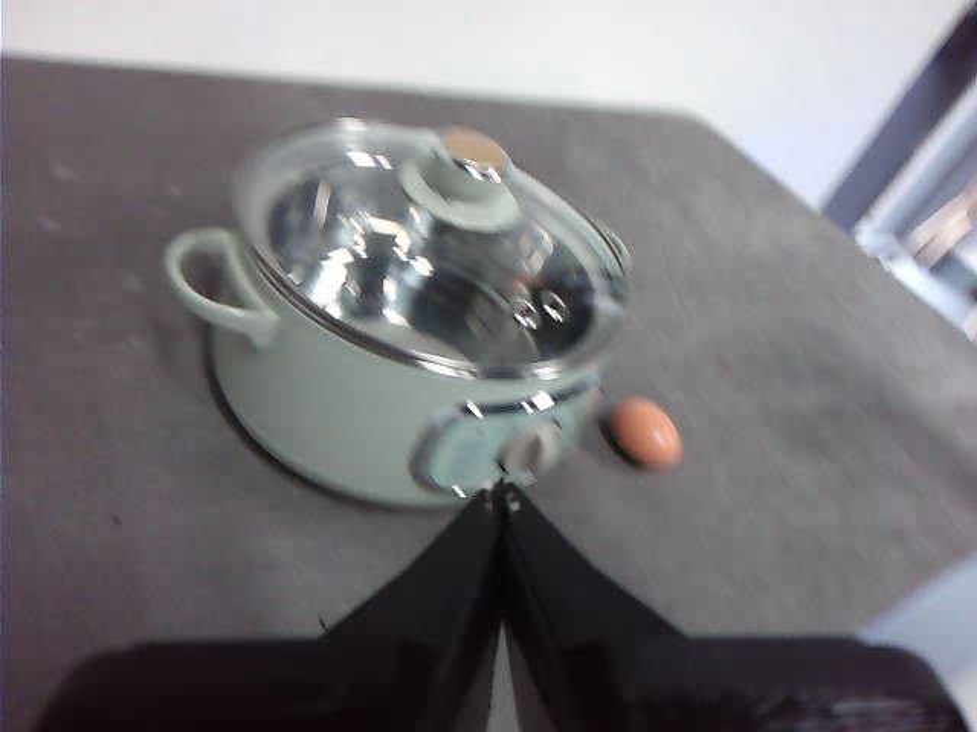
Question: If this photo were rotated a quarter turn clockwise, would the pot side handle at [255, 321] end up below or above the brown-orange egg at [646, 433]?
Answer: Above

Question: If something moved straight from the lens to each object at the same pace, which trip, to the brown-orange egg at [646, 433] or the pot side handle at [255, 321], would be slower?
Answer: The brown-orange egg

Question: For an arm entering from the left edge of the camera's view, which of the brown-orange egg at [646, 433] or the pot side handle at [255, 321] is first in line?
Answer: The pot side handle

Question: Lowering the maximum range of a depth filter until one of the pot side handle at [255, 321] or the brown-orange egg at [646, 433] is dropped, which goes first?
Answer: The brown-orange egg

